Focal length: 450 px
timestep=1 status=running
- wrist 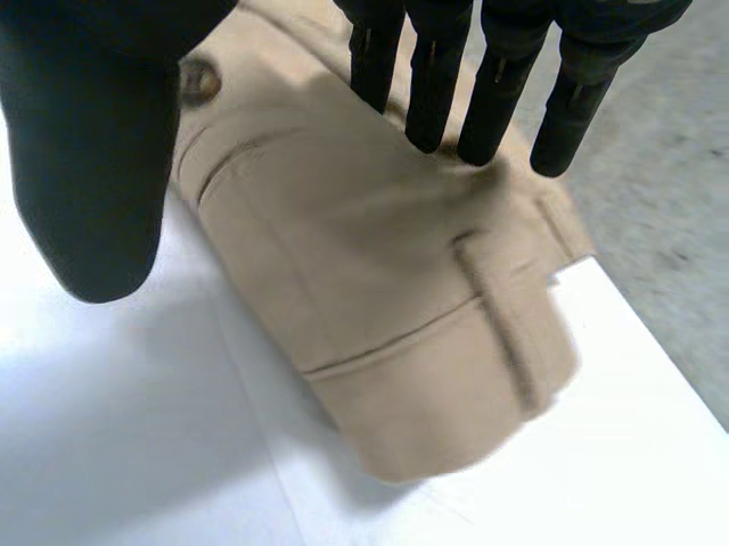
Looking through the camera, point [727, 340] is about 0.494 m away.
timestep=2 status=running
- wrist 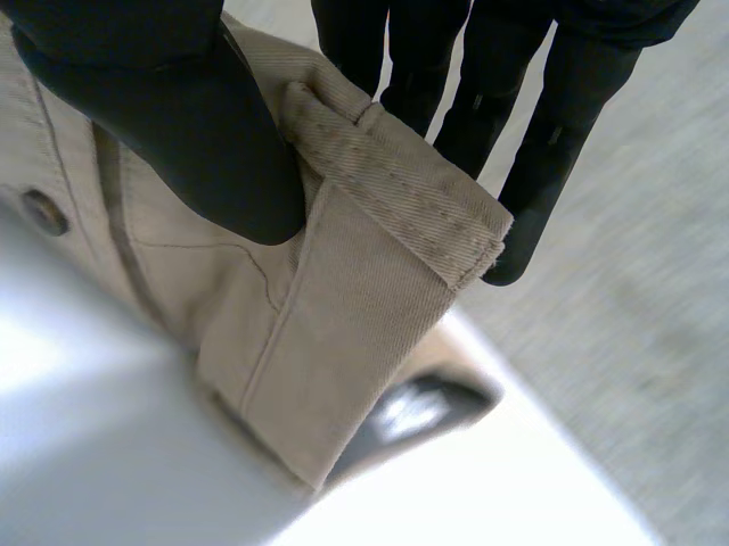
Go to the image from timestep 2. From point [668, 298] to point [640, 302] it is 0.025 m.
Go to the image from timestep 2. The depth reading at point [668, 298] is 0.470 m.
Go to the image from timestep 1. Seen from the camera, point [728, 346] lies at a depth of 0.495 m.
